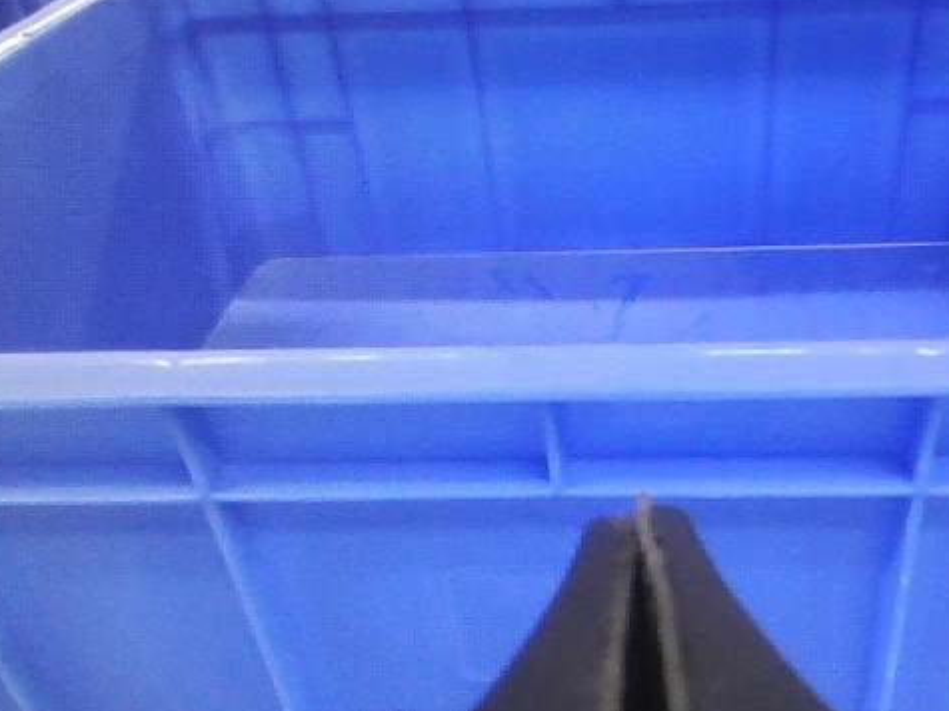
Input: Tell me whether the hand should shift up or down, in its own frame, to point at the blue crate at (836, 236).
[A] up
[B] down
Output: [B] down
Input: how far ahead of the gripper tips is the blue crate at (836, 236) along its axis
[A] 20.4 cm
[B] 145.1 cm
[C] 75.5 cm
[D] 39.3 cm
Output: [D] 39.3 cm
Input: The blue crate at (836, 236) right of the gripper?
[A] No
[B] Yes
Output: [B] Yes
